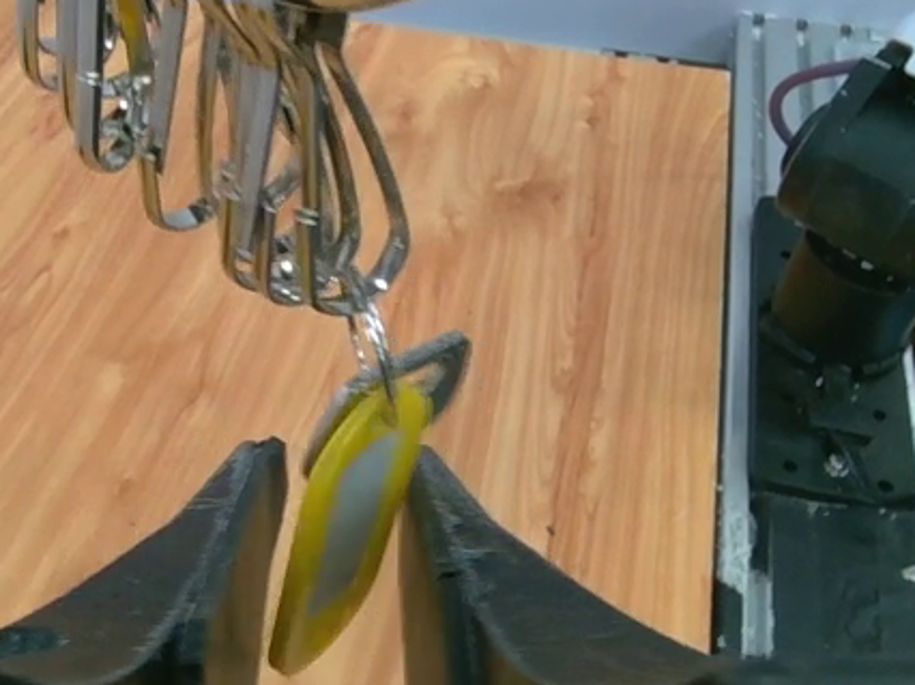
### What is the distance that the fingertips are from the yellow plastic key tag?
0.8 inches.

